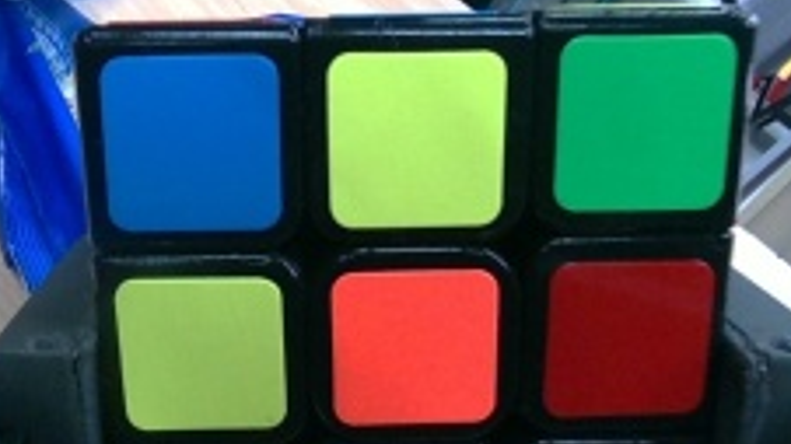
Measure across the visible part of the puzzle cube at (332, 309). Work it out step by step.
True span ≈ 6.1 cm
Edge pixels: (100, 314), (723, 302)
Apparent span = sqrt((723 - 100)^2 + (314 - 302)^2) = 623 px
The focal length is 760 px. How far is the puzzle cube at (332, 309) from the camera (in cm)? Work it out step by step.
Distance = focal length * true span / apparent span = 760 * 6.1 / 623 = 7.4 cm
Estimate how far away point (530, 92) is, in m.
0.069
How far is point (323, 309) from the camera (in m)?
0.074
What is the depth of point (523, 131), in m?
0.070
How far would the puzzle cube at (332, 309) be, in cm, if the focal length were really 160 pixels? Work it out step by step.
Distance = focal length * true span / apparent span = 160 * 6.1 / 623 = 1.6 cm
